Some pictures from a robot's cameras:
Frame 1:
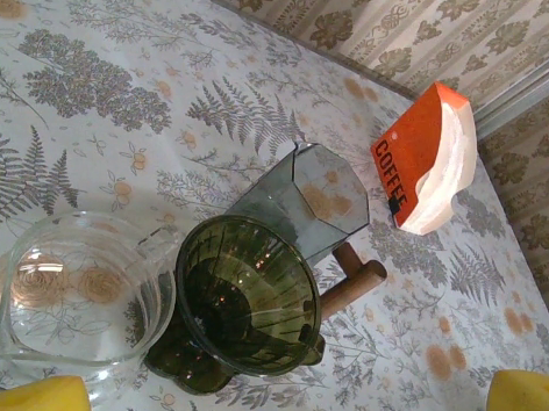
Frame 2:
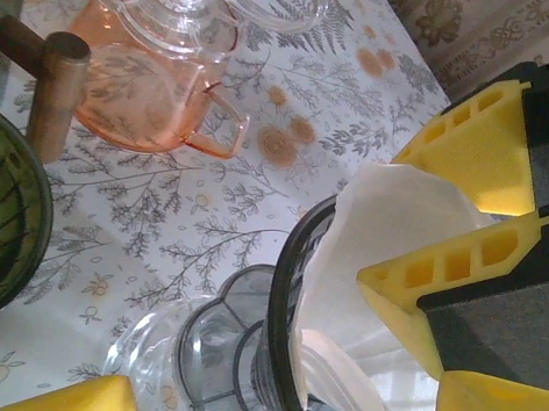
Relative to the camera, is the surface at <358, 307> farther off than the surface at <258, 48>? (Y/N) N
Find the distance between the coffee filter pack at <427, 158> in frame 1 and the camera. Its depth is about 53.0 centimeters.
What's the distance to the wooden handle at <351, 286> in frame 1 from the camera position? Approximately 35.3 centimeters.
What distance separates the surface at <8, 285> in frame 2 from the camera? Its depth is about 16.2 centimeters.
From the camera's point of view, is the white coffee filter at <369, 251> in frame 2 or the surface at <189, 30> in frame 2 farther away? The surface at <189, 30> in frame 2 is further away.
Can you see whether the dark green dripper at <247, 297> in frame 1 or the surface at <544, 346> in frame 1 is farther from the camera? That would be the surface at <544, 346> in frame 1.
